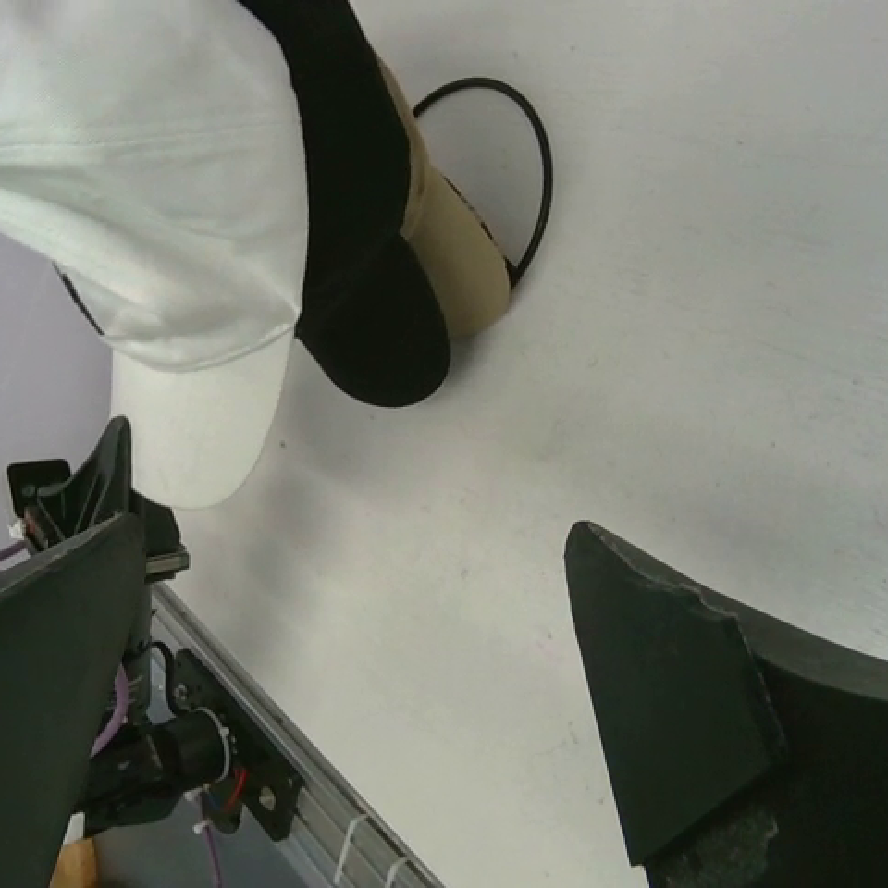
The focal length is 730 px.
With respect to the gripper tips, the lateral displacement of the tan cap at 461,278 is 44 mm right.
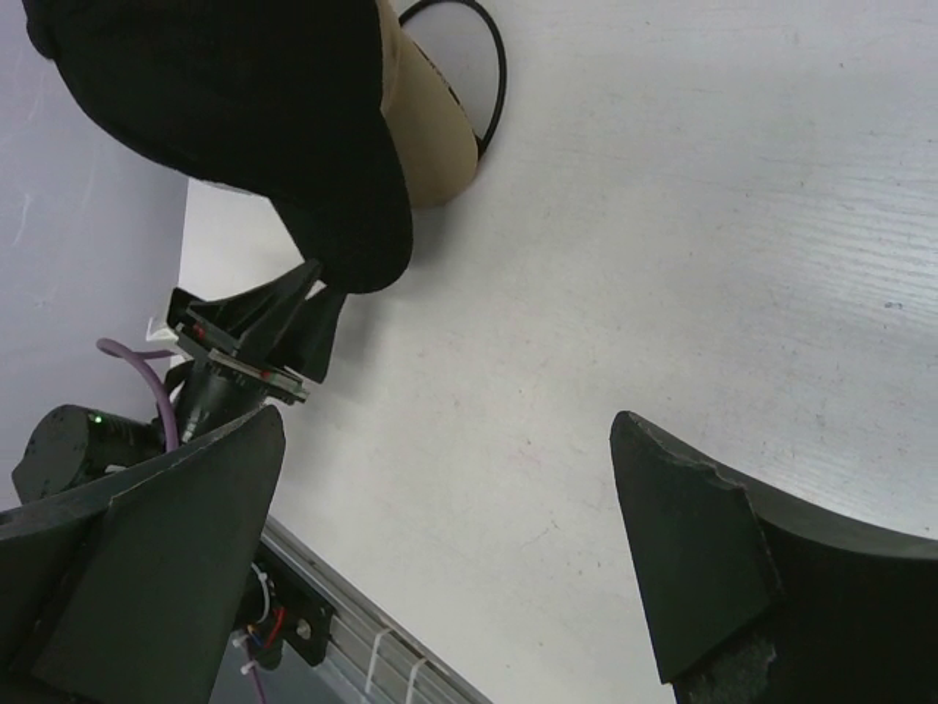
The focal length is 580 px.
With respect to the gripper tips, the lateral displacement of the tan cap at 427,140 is 21 mm left.
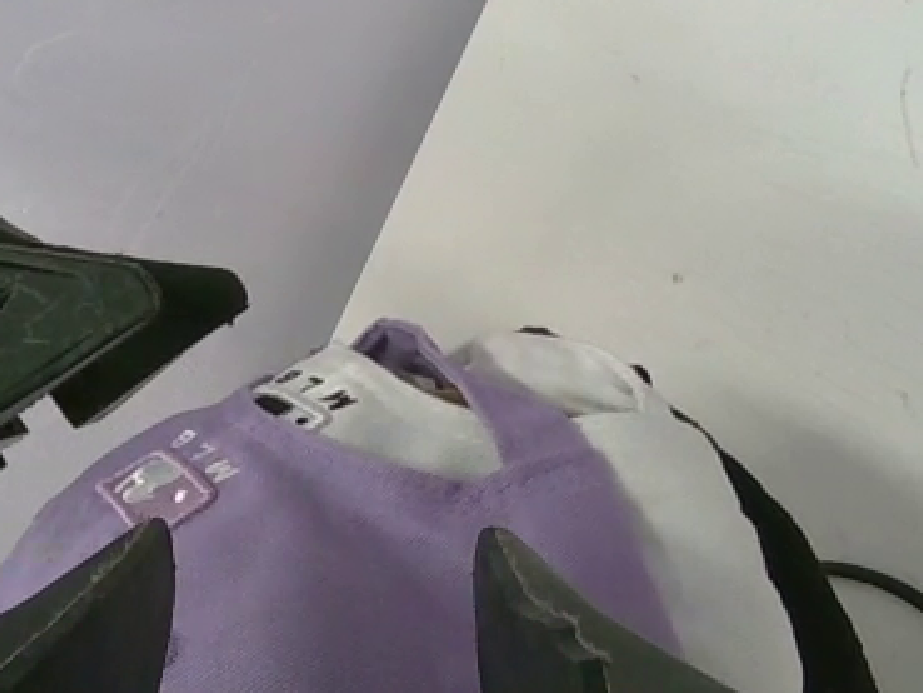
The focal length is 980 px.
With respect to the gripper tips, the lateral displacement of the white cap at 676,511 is 65 mm right.
